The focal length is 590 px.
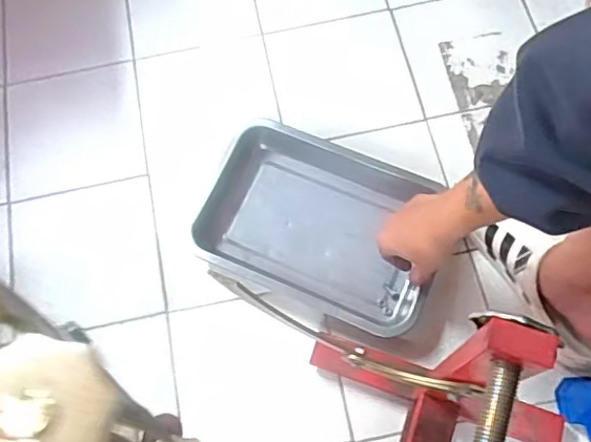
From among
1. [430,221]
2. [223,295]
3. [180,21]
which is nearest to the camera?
[430,221]

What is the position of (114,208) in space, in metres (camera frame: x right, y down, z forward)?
(-0.266, -0.018, 0.861)

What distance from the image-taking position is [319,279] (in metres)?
0.777

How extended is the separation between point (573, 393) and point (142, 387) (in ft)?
1.696

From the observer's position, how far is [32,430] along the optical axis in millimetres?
115

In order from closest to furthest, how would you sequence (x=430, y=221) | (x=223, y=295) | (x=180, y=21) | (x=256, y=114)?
(x=430, y=221) < (x=223, y=295) < (x=256, y=114) < (x=180, y=21)

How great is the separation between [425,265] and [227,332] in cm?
27.7

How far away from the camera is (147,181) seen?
87.0 centimetres

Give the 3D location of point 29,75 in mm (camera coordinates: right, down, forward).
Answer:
(-445, -245, 984)

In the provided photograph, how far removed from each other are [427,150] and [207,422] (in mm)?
468

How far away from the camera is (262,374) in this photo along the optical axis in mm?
750

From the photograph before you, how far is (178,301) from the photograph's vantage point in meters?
0.789

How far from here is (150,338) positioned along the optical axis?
0.775m

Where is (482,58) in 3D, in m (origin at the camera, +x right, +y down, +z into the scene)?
(0.283, -0.247, 0.893)

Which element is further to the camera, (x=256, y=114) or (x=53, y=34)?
(x=53, y=34)

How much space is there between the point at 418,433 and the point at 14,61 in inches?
34.18

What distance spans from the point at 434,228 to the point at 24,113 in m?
0.707

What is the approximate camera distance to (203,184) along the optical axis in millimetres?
845

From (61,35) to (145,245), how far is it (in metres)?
0.437

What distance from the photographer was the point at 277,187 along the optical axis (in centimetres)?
83.4

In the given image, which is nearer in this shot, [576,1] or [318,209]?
[318,209]

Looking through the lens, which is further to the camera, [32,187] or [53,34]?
[53,34]

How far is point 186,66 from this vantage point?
3.083ft
